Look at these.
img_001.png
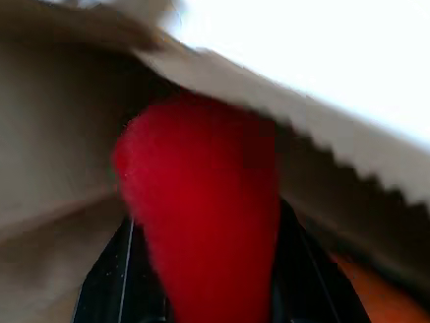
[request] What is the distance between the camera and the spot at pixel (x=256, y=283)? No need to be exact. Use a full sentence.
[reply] The distance between the camera and the spot at pixel (x=256, y=283) comes out to 0.06 meters.
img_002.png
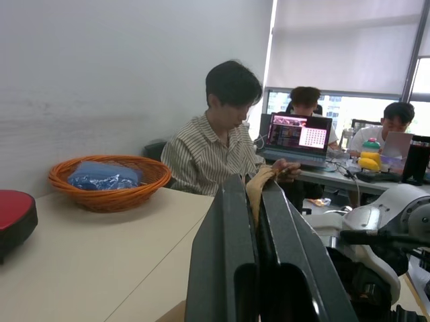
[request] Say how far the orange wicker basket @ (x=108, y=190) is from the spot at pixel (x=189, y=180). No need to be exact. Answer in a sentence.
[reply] The estimated distance from the spot at pixel (x=189, y=180) to the orange wicker basket @ (x=108, y=190) is 0.39 meters.
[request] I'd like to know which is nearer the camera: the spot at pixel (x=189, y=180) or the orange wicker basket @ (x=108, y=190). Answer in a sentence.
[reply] Comparing the spot at pixel (x=189, y=180) with the orange wicker basket @ (x=108, y=190), the nearer to the camera is the orange wicker basket @ (x=108, y=190).
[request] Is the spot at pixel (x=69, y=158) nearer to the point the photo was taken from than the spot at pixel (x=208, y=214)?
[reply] no
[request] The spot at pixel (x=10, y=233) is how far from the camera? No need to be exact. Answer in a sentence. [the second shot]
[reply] In camera coordinates, the spot at pixel (x=10, y=233) has a depth of 0.39 meters.
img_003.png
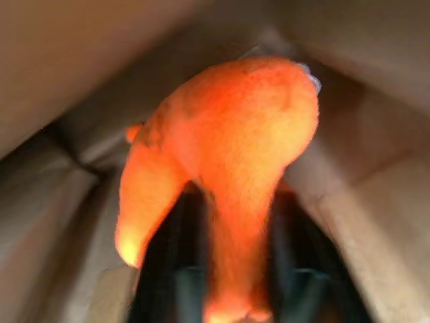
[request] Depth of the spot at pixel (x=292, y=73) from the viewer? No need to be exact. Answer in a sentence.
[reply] From the lens, the spot at pixel (x=292, y=73) is about 0.08 meters away.
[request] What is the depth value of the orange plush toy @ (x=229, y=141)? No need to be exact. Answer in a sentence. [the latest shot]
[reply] The camera sees the orange plush toy @ (x=229, y=141) at a depth of 0.08 meters.
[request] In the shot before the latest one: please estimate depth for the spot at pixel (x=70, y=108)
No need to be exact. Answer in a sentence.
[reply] Seen from the camera, the spot at pixel (x=70, y=108) lies at a depth of 0.72 meters.
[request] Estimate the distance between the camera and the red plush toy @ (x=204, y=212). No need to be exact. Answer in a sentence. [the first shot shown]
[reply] The red plush toy @ (x=204, y=212) is at a depth of 0.06 meters.
